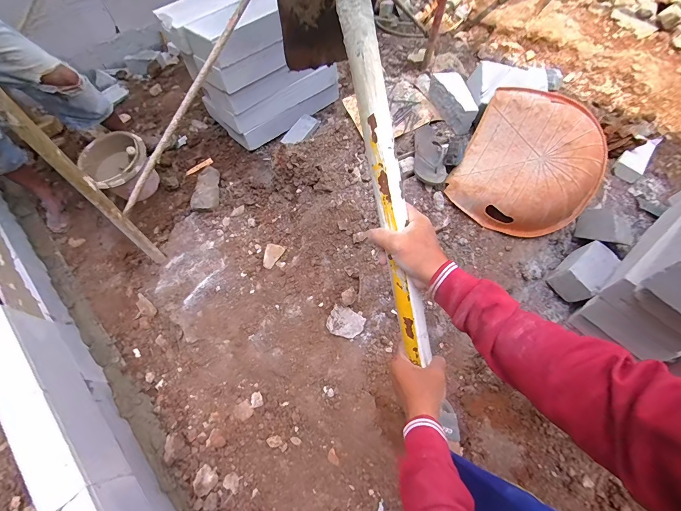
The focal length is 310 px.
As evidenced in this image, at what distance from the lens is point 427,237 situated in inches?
16.95

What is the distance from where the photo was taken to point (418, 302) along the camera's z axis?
47.1 centimetres

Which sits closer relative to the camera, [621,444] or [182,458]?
[621,444]

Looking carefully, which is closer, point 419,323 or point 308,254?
point 419,323

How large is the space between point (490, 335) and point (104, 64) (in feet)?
8.612

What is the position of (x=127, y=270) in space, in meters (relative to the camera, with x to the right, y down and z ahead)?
(-0.929, 0.067, 1.365)

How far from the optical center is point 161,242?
4.415ft

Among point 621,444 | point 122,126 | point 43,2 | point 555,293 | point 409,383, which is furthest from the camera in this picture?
point 43,2

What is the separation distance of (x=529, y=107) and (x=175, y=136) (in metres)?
1.561

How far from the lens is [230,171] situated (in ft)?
4.944

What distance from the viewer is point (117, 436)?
95.7 centimetres

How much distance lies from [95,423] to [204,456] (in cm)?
34.9

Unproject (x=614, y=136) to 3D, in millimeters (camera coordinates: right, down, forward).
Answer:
(1233, -535, 1408)

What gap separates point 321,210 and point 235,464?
924 mm

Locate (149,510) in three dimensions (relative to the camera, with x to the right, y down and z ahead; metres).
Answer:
(-0.518, 0.693, 0.851)

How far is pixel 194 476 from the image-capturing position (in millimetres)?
1025

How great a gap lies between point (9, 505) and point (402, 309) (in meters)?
1.344

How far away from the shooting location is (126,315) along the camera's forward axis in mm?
1324

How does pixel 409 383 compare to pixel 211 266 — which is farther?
pixel 211 266

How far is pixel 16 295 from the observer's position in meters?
1.136

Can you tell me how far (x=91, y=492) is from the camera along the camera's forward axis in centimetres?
72.9

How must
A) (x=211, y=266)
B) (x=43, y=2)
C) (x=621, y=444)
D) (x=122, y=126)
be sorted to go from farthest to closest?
(x=43, y=2)
(x=122, y=126)
(x=211, y=266)
(x=621, y=444)

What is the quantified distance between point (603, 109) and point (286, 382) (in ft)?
8.043
